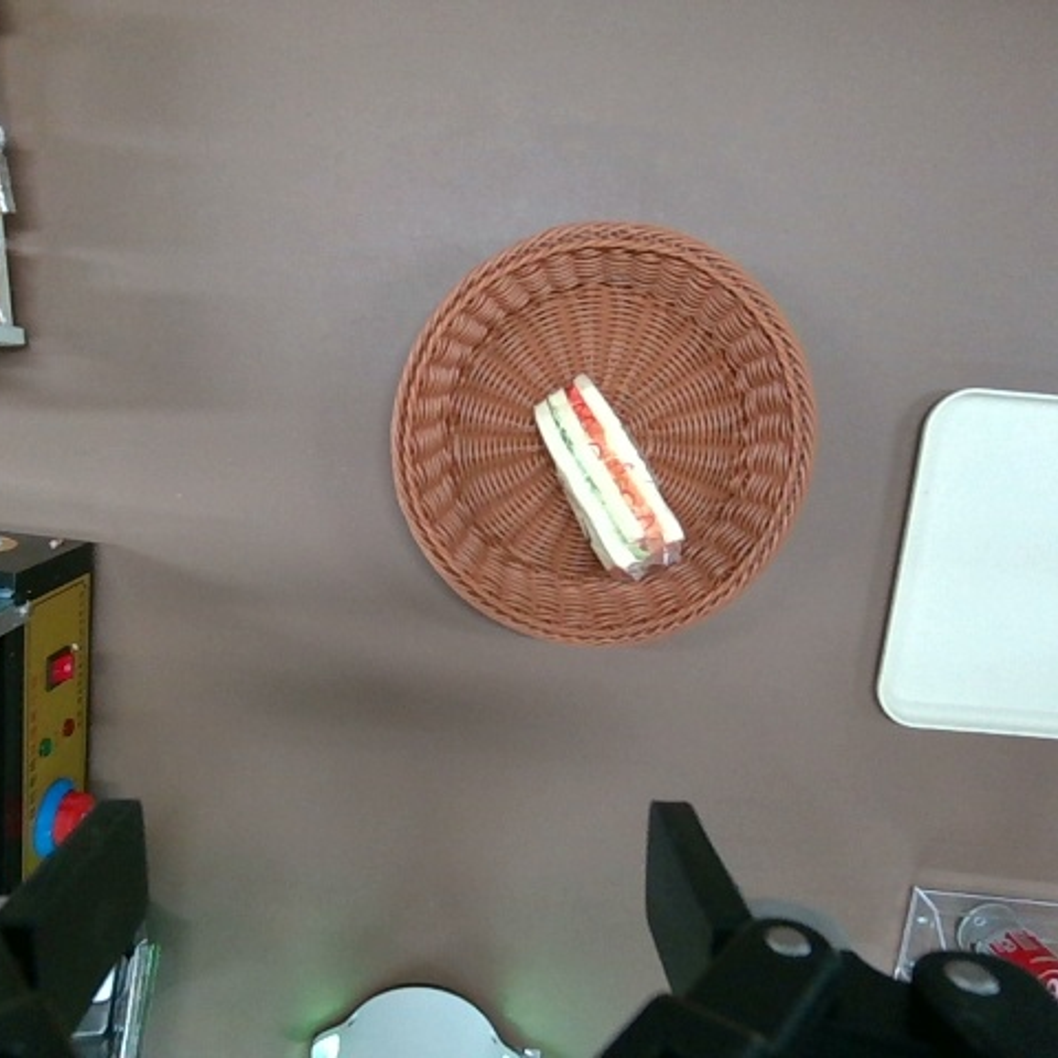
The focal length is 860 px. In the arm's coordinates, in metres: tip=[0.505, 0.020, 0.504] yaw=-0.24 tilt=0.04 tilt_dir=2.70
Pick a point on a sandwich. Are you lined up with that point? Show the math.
Sandwich: pixel (607, 477)
Going straight down, the gripper lands at: (474, 507)
Offset right in the image ≈ 0.091 m
Offset up in the image ≈ 0.029 m
Image right, in the arm's axes = (cos(yaw), sin(yaw)) = (cos(-0.24), sin(-0.24)) = (0.971, -0.238)
Image up, in the arm's axes = (-sin(yaw), cos(yaw)) = (0.238, 0.971)
Move = offset right × image right + offset up × image up = 0.091 × (0.971, -0.238) + 0.029 × (0.238, 0.971) = (0.095, 0.007) m
Goal = tip + move = (0.505, 0.020) + (0.095, 0.007) = (0.600, 0.027) m
Length of the move = √(0.095² + 0.007²) = 0.095 m
Lined up (within 0.02 m)? 0.095 ≥ 0.02, so no
